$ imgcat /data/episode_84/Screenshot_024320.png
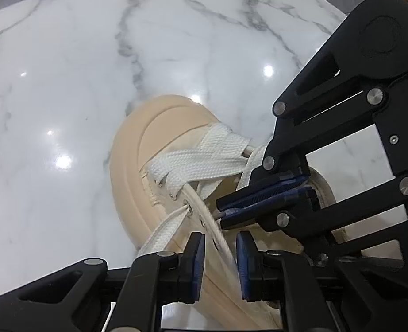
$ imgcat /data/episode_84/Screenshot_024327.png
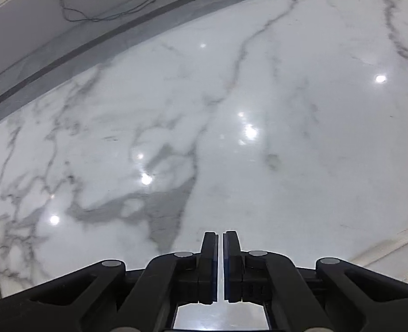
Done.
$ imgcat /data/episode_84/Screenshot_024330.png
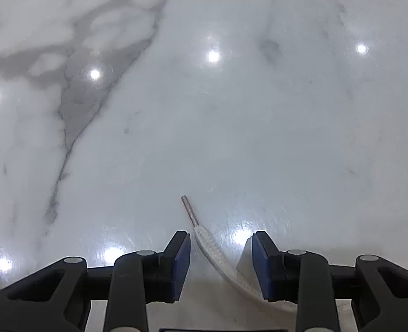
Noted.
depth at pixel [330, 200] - 0.177 m.
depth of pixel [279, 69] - 0.204 m.
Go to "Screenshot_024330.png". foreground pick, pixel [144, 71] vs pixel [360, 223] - Pixel [360, 223].
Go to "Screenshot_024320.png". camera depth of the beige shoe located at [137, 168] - 0.222 m.
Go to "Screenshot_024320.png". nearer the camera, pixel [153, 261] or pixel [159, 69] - Pixel [153, 261].
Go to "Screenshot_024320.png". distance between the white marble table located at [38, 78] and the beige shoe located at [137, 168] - 0.197 m.
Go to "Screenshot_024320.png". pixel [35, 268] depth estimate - 0.222 m.
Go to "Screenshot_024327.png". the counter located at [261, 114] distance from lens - 0.358 m.
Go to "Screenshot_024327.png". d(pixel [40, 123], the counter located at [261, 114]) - 0.330 m.
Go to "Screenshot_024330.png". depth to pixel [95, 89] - 0.199 m.
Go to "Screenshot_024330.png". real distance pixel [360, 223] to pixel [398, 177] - 0.042 m.
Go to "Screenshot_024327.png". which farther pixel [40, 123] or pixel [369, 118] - Pixel [40, 123].
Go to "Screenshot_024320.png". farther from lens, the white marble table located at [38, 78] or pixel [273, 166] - The white marble table located at [38, 78].
